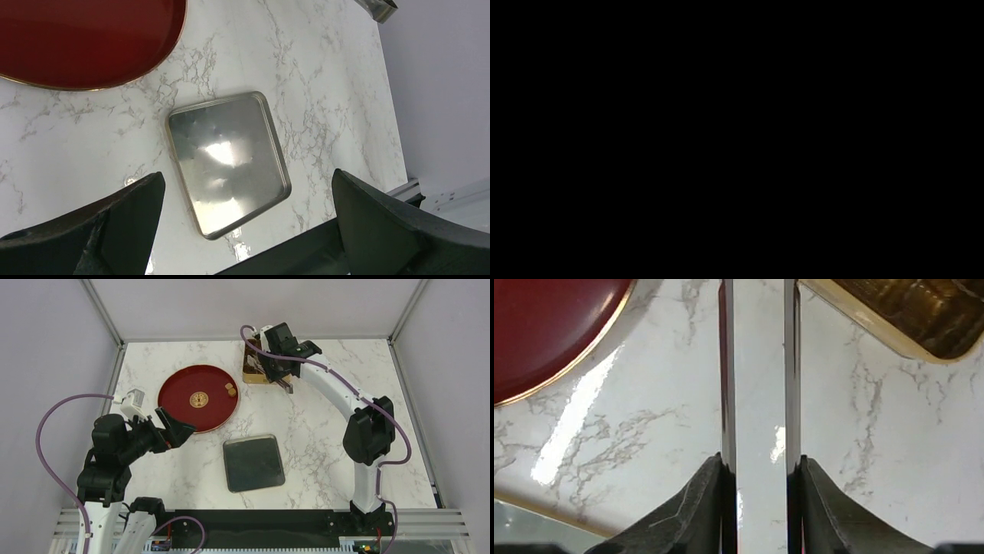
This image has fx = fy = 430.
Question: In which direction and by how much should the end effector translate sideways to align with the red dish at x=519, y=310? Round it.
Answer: left: 0.16 meters

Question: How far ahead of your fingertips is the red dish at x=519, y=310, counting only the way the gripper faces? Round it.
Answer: around 0.16 meters

